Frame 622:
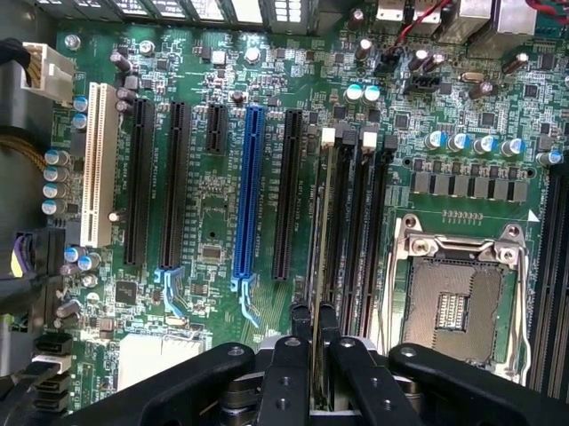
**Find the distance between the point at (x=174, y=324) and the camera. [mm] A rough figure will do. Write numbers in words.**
one hundred ninety-eight millimetres

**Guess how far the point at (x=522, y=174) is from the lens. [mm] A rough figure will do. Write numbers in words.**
one hundred eighty-seven millimetres

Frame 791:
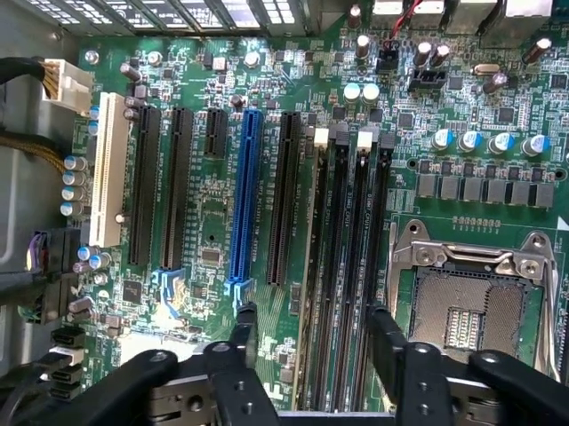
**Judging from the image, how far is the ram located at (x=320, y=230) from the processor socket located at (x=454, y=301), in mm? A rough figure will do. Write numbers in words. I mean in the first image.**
eighty-four millimetres

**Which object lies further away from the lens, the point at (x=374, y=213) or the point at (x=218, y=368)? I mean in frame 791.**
the point at (x=374, y=213)

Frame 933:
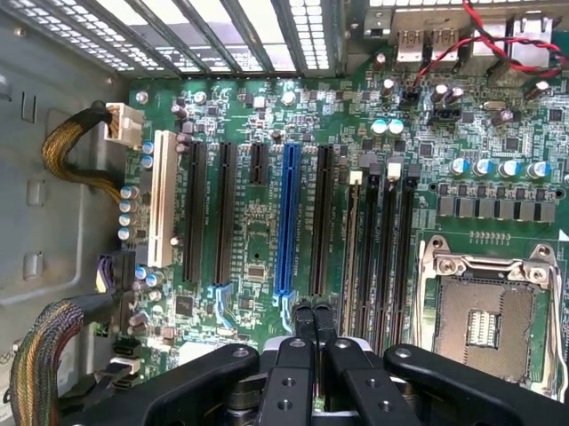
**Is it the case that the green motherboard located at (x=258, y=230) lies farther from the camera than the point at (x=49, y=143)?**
yes

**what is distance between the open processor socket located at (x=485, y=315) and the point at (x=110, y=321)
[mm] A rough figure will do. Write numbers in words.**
two hundred twenty-three millimetres

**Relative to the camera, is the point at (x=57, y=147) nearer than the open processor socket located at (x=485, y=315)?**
yes

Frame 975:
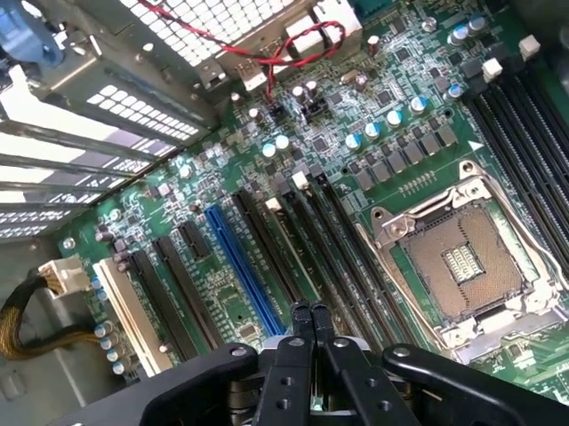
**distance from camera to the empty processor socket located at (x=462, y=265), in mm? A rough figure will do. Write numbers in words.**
two hundred millimetres

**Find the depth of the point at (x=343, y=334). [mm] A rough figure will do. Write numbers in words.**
two hundred seven millimetres

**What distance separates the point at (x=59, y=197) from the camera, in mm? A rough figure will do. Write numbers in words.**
two hundred two millimetres

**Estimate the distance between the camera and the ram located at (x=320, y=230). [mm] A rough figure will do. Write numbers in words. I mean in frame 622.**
one hundred ninety millimetres

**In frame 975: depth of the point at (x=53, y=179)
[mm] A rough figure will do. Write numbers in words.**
one hundred seventy-nine millimetres

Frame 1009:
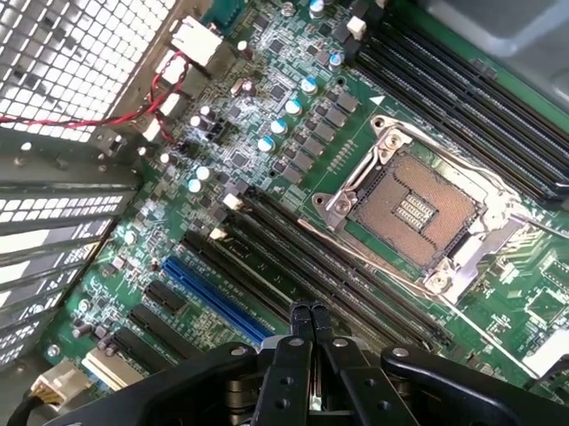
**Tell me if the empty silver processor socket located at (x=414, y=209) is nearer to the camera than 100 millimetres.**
no

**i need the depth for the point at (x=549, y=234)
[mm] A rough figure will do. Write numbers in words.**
one hundred ninety-three millimetres

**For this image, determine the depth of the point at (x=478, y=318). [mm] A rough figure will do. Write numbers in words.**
two hundred two millimetres

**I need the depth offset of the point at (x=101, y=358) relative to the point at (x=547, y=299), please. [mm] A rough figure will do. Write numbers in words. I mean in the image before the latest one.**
forty-seven millimetres

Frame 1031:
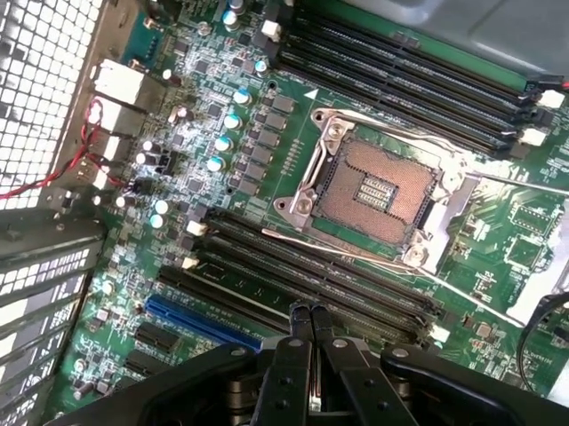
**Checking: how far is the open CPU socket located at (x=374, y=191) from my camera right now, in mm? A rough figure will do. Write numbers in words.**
two hundred two millimetres

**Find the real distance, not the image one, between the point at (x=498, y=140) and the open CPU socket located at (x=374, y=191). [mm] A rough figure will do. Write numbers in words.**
seventy-three millimetres

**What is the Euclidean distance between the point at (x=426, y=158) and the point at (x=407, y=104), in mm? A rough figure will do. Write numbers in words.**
thirty-two millimetres

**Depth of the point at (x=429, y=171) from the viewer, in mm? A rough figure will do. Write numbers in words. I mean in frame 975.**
two hundred one millimetres

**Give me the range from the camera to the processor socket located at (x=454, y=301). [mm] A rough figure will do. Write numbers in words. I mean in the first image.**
one hundred ninety-one millimetres

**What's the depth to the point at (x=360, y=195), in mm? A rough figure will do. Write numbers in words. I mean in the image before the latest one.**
two hundred four millimetres

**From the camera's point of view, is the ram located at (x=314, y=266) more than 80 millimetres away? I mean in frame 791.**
yes

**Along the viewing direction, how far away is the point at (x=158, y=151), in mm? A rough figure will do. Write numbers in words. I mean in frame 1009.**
two hundred twenty millimetres

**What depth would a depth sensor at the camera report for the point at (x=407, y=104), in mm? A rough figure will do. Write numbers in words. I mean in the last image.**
one hundred ninety-seven millimetres

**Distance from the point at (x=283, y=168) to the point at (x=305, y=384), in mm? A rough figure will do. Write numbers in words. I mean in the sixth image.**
one hundred forty-two millimetres

